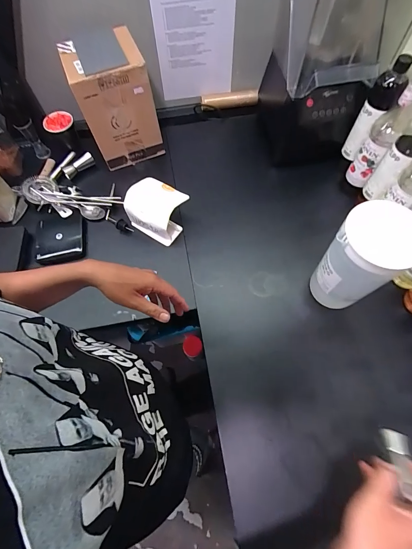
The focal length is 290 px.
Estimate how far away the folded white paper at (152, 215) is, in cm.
72.8
